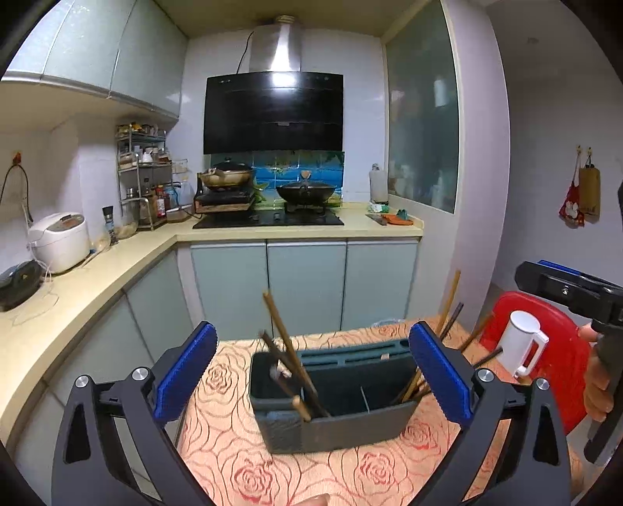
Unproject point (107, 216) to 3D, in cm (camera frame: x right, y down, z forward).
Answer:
(-91.3, -18.7, 77.7)

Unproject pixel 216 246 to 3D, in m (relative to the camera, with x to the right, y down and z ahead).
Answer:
(-0.425, -0.051, 1.024)

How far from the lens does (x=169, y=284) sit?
36.79 inches

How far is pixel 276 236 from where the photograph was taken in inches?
40.99

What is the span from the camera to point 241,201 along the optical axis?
1.110 metres

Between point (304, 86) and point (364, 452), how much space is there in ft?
5.222

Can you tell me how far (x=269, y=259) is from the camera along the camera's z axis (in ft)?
3.523

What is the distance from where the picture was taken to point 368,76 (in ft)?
4.115

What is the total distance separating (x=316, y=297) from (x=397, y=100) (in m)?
1.283

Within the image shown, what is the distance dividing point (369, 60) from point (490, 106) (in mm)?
994

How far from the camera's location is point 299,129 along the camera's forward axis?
127.0 cm

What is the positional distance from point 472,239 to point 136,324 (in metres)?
1.323

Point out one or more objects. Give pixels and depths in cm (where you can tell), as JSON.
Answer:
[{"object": "red stool", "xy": [560, 350]}, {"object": "white mug", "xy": [520, 342]}, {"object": "dark grey utensil holder", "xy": [335, 405], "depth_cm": 28.0}, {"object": "rose-patterned table", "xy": [241, 459], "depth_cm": 24.9}, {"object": "rice cooker", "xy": [60, 239]}, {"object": "L-shaped counter", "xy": [78, 288]}]

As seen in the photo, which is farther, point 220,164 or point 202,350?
point 220,164

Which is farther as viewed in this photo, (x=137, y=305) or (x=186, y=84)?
(x=186, y=84)

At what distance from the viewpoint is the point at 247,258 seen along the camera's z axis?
3.471 feet

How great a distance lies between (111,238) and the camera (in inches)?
31.80

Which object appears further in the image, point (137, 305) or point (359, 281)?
point (359, 281)
